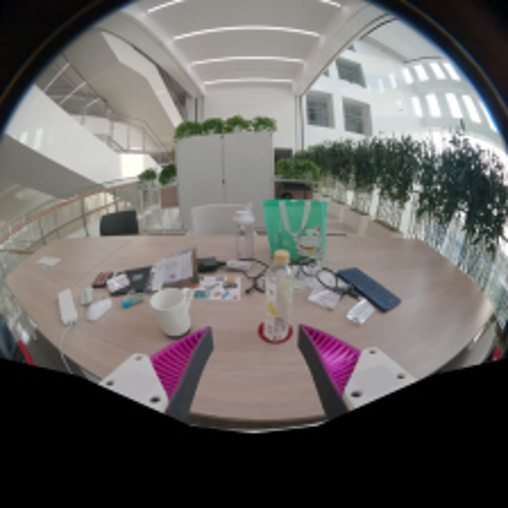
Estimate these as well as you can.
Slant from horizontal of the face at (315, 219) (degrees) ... 84
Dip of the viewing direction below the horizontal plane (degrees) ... 25
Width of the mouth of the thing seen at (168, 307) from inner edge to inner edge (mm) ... 77
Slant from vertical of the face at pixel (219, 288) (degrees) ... 89
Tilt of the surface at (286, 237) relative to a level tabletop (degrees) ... 89
